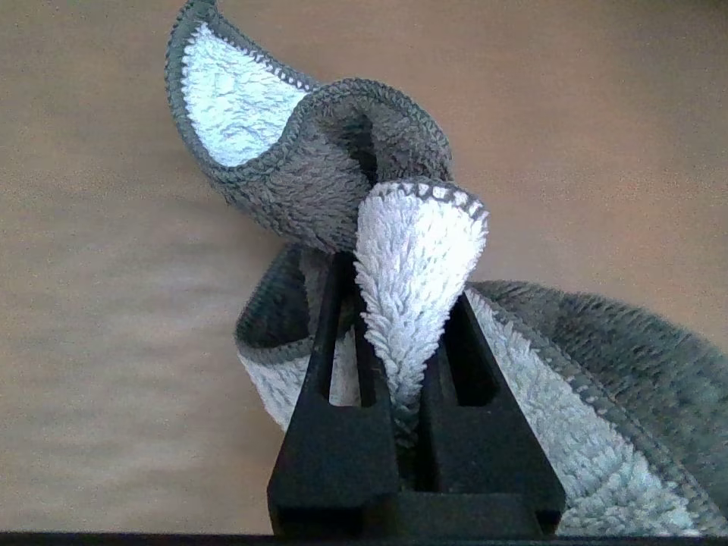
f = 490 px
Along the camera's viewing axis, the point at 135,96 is 6.5 in out.
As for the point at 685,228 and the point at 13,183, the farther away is the point at 685,228.
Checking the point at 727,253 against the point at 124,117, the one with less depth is the point at 124,117.
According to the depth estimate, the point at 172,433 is 5.8 in from the camera.
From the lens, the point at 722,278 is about 7.3 in away.
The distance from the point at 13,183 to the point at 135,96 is 1.9 in.
